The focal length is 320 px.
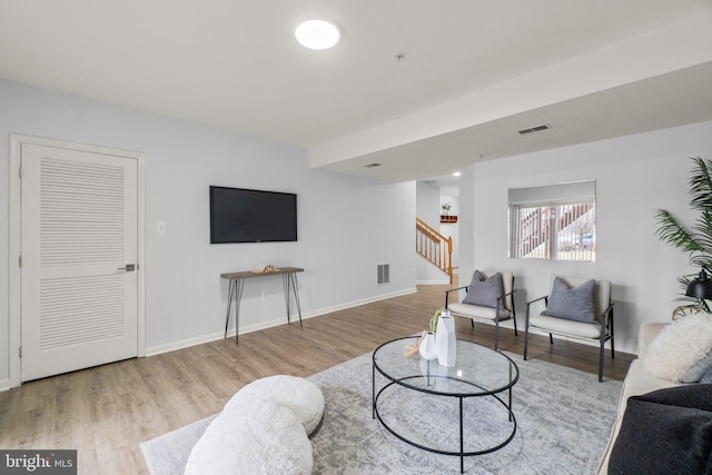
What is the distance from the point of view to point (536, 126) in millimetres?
3008

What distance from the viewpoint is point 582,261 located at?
3717mm

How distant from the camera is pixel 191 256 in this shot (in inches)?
146

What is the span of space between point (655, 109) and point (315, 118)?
3099mm

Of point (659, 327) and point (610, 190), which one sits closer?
point (659, 327)

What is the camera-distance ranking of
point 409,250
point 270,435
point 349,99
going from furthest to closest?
point 409,250
point 349,99
point 270,435

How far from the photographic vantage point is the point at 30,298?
2.79 m

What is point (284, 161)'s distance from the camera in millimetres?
4543

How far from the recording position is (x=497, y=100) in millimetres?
2775

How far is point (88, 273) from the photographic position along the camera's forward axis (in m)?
3.06

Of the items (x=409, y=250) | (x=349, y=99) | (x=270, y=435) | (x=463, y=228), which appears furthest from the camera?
(x=409, y=250)

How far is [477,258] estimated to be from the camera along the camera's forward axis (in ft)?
15.2

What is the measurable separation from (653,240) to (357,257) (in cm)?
388

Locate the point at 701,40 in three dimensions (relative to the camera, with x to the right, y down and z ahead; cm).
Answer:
(208, -119, 192)

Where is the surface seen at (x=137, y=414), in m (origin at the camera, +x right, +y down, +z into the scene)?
(-1.57, 1.27, 2.28)

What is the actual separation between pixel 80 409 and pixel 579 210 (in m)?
5.09

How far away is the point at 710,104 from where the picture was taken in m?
2.53

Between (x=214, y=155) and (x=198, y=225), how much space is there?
874 millimetres

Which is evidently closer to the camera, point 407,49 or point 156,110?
point 407,49

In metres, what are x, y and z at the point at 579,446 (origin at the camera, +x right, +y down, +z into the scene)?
(1.31, 1.23, 1.87)

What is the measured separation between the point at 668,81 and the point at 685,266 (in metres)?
1.96

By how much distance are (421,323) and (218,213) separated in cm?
310

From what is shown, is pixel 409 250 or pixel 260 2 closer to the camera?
pixel 260 2
